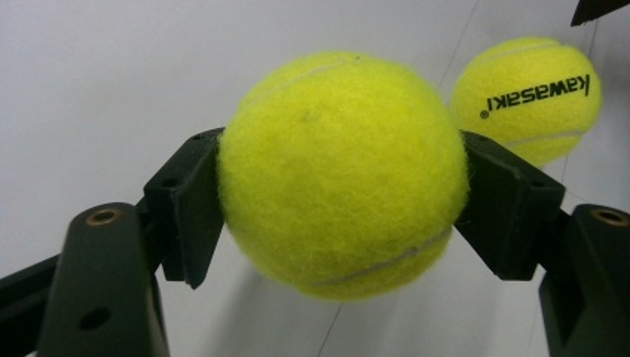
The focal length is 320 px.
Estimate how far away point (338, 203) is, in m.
0.057
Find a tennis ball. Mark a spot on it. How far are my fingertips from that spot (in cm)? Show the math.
Where the fingertips would meet: at (329, 164), depth ≈ 10.8 cm
Tennis ball: at (342, 167), depth ≈ 5.6 cm
Forward = object depth - fingertip depth = 5.6 - 10.8 = -5.2 cm
Right of the fingertips ≈ 0.0 cm
Down from the fingertips ≈ 0.3 cm
Distance = √(forward² + right² + down²) = √((-5.2)² + 0.0² + 0.3²) = 5.2 cm
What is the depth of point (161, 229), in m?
0.072
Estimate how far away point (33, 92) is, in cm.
17.0
